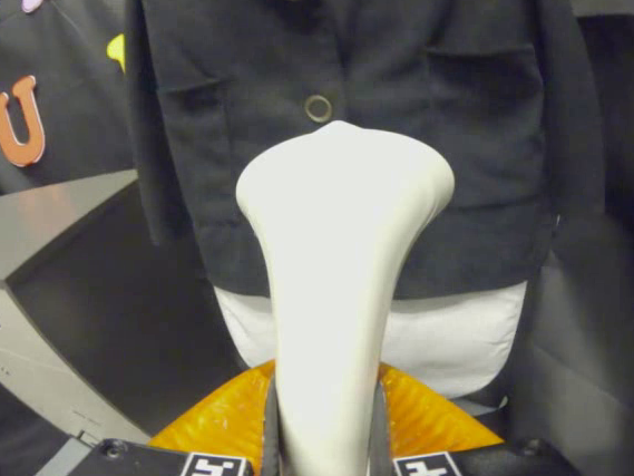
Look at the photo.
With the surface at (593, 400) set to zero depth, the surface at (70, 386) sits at -0.183 m.
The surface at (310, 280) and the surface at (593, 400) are 0.825 m apart.
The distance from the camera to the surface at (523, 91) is 0.246 m.
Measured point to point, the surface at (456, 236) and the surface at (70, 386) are 0.494 m apart.
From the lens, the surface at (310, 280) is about 0.126 m away.
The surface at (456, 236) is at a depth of 0.299 m.
